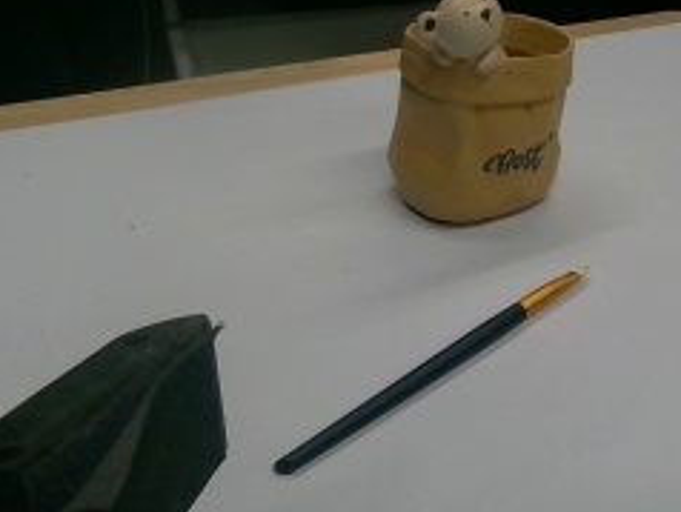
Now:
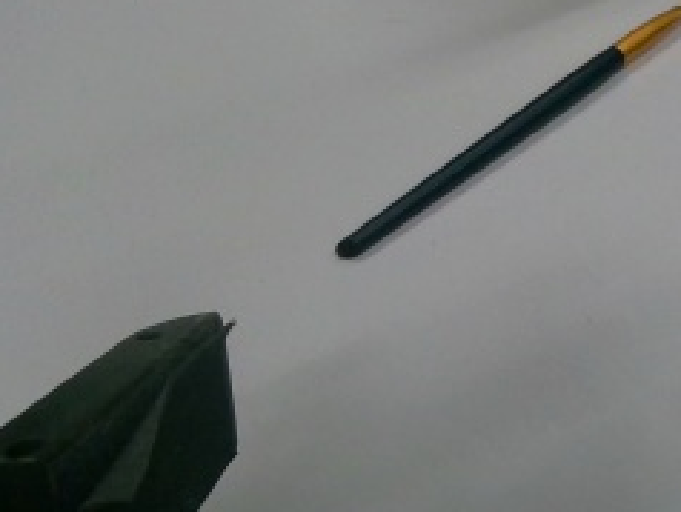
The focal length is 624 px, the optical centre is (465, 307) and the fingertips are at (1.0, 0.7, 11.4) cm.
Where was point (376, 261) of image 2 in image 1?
[307, 478]
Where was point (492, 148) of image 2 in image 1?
[415, 383]
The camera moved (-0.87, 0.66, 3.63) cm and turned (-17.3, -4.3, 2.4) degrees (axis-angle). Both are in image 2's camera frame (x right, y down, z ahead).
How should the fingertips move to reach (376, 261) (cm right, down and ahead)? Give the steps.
Same point in image 1: (307, 478)
Lens distortion: small, but there's too little parallax to triangulate reliably
Depth by eye ≈ 15.7 cm
Right of the camera = (x - centre x) × depth / focal length = (376 - 465) × 15.7 / 624 = -2.2 cm
Down from the camera = (y - centre y) × depth / focal length = (261 - 307) × 15.7 / 624 = -1.2 cm
Offset = (right, down, depth) - fingertips = (-2.2, -1.2, 15.7) - (1.0, 0.7, 11.4) = (-3.2, -1.9, 4.3) cm
Between the fingers? no
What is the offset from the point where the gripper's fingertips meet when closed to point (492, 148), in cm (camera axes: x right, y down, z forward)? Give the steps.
Same point in image 1: (415, 383)
Lens distortion: small
Corrected for the turn = (415, 383) rotated by (17.3, 4.3, -2.4) degrees = (461, 194)
Shift in y = 194 - 148 = 46 px
Pixels from centre = 194 - 307 = -113 px
Depth = (focal length × move down - pixels from centre × move ahead) / shift = (624 × 0.66 - (-113) × 3.63) / 46 = (411.84 - (-410.19)) / 46 = 822.03 / 46 = 17.9 cm
Right of the camera = (x - centre x) × depth / focal length = (492 - 465) × 17.9 / 624 = 0.8 cm
Down from the camera = (y - centre y) × depth / focal length = (148 - 307) × 17.9 / 624 = -4.6 cm
Offset = (right, down, depth) - fingertips = (0.8, -4.6, 17.9) - (1.0, 0.7, 11.4) = (-0.2, -5.3, 6.5) cm
Between the fingers? no
